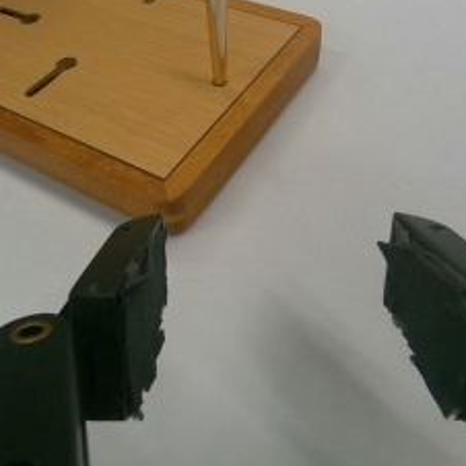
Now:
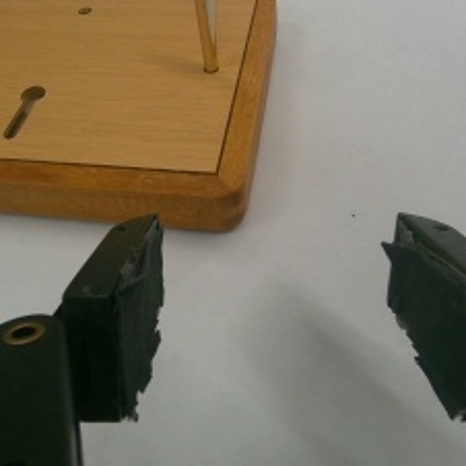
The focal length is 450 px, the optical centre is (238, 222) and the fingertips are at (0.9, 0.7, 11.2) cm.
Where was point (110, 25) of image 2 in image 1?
[160, 19]
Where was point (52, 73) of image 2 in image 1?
[91, 49]
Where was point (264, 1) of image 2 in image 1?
[309, 29]
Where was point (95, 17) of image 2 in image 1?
[153, 8]
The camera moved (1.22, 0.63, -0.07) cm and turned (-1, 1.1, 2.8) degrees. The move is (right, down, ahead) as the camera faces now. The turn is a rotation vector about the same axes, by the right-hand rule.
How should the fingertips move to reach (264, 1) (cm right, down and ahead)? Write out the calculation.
Same point in image 1: (309, 29)
Lens distortion: small
With the camera's turn undone = (309, 29) rotated by (1, -1.1, -2.8) degrees = (291, 17)
Parallax in x = 291 - 264 = 27 px
Pixels from centre = 291 - 238 = 53 px
Depth = (focal length × move right - pixels from centre × move ahead) / parallax = (450 × 1.22 - 53 × (-0.07)) / 27 = (549 - (-3.71)) / 27 = 552.71 / 27 = 20.5 cm
Right of the camera = (x - centre x) × depth / focal length = (264 - 238) × 20.5 / 450 = 1.2 cm
Down from the camera = (y - centre y) × depth / focal length = (1 - 222) × 20.5 / 450 = -10.1 cm
Offset = (right, down, depth) - fingertips = (1.2, -10.1, 20.5) - (0.9, 0.7, 11.2) = (0.3, -10.8, 9.3) cm
Would the fingertips close on that exact spot? no
